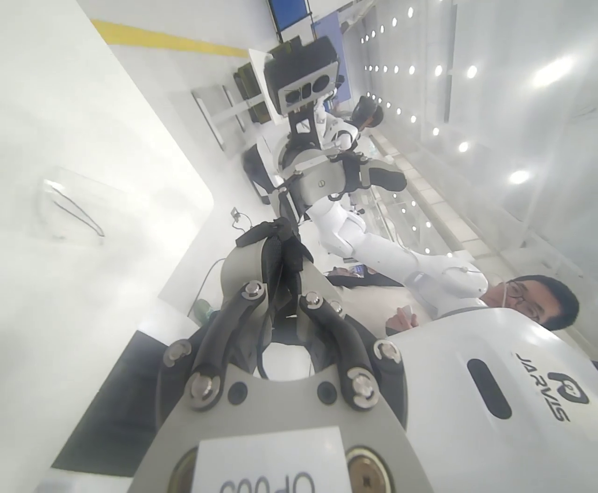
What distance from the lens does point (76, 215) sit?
32.6cm

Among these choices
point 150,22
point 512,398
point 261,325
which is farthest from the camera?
point 150,22

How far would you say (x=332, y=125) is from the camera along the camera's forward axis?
2048 mm

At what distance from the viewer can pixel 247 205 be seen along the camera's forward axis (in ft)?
7.537

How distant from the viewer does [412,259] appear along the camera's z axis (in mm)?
518

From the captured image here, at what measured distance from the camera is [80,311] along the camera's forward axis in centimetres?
30.8

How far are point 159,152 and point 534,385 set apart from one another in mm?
771

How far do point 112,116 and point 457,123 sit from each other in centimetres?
631.7

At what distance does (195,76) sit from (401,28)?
20.993ft

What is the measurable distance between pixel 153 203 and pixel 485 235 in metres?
6.133

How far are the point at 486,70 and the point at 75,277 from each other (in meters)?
6.127

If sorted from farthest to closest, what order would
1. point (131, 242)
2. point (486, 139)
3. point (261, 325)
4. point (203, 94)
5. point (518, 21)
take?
point (486, 139) > point (518, 21) > point (203, 94) > point (131, 242) > point (261, 325)

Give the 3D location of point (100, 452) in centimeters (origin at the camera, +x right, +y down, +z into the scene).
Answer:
(-46.3, 51.5, 51.6)

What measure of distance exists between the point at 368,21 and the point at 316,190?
7.915 metres

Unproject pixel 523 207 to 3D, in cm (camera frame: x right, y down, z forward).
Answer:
(422.8, -67.4, 374.1)

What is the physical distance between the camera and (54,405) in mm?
264

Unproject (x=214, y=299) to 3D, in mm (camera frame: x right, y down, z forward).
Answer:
(-533, 398, 1519)

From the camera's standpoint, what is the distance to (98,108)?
0.390 meters

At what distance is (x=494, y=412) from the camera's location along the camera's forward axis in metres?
0.267

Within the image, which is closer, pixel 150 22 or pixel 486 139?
pixel 150 22

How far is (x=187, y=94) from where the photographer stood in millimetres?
1716

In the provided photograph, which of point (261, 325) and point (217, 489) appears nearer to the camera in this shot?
point (217, 489)
